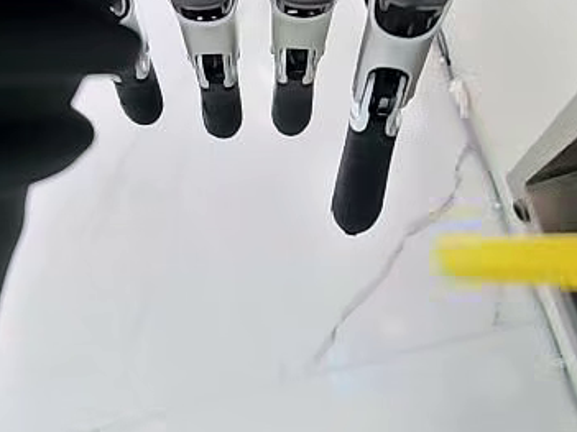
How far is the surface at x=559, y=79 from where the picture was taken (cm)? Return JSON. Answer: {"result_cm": 38.6}
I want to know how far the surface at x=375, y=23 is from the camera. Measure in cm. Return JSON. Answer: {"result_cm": 12.6}
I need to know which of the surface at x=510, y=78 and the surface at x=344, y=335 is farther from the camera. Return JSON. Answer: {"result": "surface at x=344, y=335"}
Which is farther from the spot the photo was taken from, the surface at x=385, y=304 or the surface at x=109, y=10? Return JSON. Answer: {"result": "surface at x=385, y=304"}
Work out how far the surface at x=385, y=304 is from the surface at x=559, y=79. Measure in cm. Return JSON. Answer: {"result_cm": 39.8}
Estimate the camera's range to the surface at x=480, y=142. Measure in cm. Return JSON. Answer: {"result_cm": 70.3}
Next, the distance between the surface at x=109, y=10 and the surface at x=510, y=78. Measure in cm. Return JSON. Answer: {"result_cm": 50.7}
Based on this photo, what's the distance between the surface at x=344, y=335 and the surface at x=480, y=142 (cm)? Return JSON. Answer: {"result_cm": 31.8}
